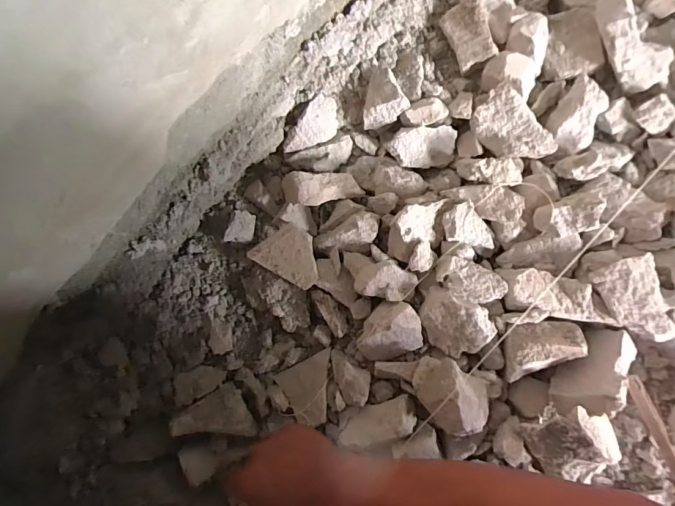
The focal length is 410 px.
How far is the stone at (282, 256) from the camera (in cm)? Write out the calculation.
Edge pixels: (254, 246), (316, 283)
Physical size ≈ 8.7 cm
Size in the image = √((316 − 254)² + (283 − 246)²) = 72 px
Depth = focal length × physical size / size in the image = 410 × 8.7 / 72 = 49.5 cm
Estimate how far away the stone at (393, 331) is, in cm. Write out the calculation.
Edge pixels: (357, 339), (423, 339)
Physical size ≈ 7.4 cm
Size in the image = 423 − 357 = 66 px
Depth = focal length × physical size / size in the image = 410 × 7.4 / 66 = 46.0 cm
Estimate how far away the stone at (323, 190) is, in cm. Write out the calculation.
Edge pixels: (282, 187), (363, 191)
Physical size ≈ 9.7 cm
Size in the image = √((363 − 282)² + (191 − 187)²) = 81 px
Depth = focal length × physical size / size in the image = 410 × 9.7 / 81 = 49.1 cm
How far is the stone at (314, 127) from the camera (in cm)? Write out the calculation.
Edge pixels: (330, 96), (287, 153)
Physical size ≈ 8.8 cm
Size in the image = √((330 − 287)² + (153 − 96)²) = 71 px
Depth = focal length × physical size / size in the image = 410 × 8.8 / 71 = 50.8 cm
